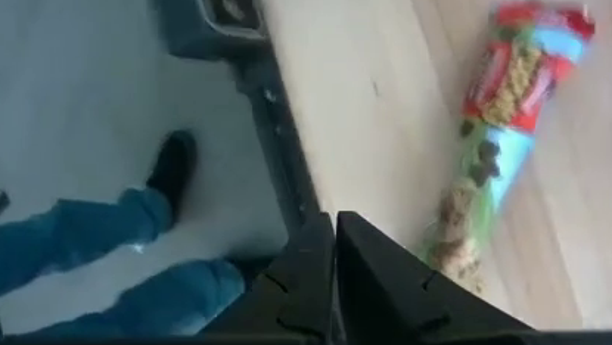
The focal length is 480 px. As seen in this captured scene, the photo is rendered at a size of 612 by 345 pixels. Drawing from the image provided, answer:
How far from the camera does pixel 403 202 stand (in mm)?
218

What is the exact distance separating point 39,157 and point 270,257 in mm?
836

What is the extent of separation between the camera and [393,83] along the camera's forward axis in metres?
0.212

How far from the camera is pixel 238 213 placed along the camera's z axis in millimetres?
1222

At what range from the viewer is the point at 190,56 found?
0.205m

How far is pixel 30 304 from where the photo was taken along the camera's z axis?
5.200 ft

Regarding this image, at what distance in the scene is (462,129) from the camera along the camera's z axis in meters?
0.189

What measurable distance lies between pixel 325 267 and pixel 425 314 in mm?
19

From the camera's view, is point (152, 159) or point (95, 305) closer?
point (152, 159)

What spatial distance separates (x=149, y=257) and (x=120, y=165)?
272 mm

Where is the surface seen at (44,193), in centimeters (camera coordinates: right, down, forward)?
(-81.9, 6.7, 148.8)

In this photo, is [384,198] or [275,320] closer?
[275,320]

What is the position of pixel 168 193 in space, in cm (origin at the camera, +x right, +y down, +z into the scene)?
(-36.0, 5.5, 125.6)

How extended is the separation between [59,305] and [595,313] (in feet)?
5.426

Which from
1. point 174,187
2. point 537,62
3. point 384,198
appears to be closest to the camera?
point 537,62

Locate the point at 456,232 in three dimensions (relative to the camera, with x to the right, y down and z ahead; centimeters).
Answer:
(5.7, 2.3, 18.5)

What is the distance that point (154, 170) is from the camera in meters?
1.262

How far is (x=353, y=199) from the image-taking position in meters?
0.227

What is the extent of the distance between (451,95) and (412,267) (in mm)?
142

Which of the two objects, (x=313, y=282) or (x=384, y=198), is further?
(x=384, y=198)

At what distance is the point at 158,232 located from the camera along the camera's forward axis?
122.6 centimetres

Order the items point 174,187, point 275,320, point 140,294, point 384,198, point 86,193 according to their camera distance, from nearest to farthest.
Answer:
point 275,320, point 384,198, point 140,294, point 174,187, point 86,193

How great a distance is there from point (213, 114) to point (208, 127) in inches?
1.46
